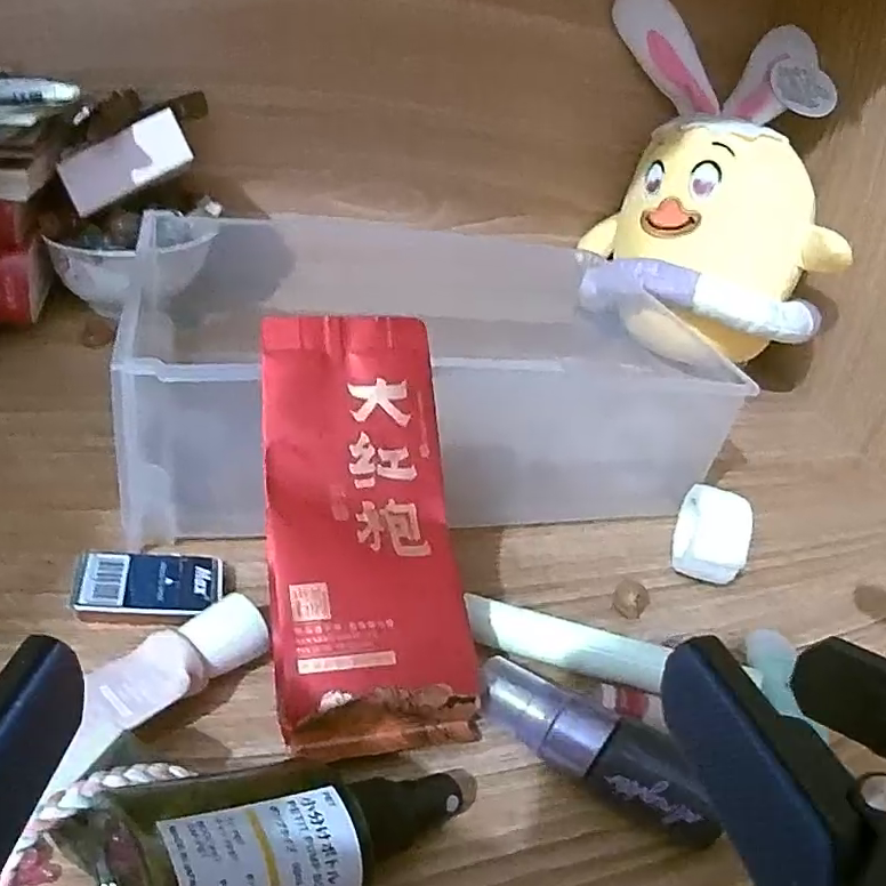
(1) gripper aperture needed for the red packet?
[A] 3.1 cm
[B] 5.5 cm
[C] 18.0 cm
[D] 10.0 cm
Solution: B
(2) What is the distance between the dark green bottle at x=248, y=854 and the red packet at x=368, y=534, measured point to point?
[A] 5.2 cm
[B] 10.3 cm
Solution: B
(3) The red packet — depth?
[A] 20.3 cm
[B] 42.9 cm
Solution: A
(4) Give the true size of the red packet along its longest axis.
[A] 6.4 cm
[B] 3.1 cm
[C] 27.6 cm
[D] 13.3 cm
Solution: D
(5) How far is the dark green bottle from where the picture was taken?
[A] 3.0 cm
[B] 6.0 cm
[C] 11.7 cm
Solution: C
